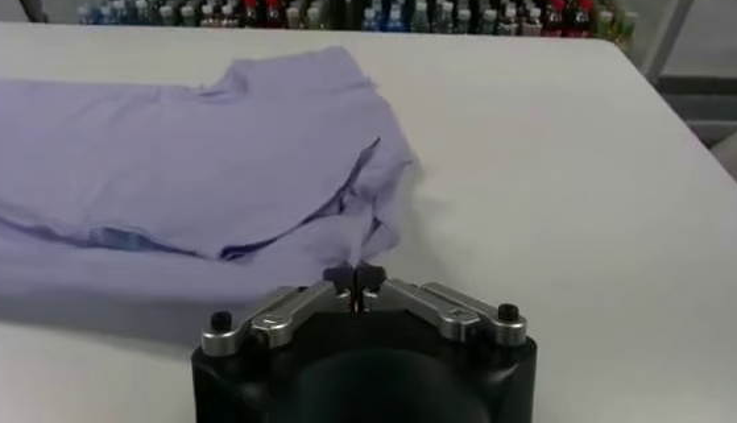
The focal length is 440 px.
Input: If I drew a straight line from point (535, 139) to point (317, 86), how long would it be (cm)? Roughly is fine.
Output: Approx. 24 centimetres.
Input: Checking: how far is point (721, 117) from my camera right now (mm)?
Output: Approx. 2028 millimetres.
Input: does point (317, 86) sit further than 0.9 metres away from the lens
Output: No.
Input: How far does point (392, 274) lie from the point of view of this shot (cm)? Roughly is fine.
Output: Approx. 31 centimetres.
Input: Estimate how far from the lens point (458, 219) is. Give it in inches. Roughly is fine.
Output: Approx. 14 inches.
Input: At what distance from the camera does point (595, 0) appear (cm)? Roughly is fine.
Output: Approx. 142 centimetres.
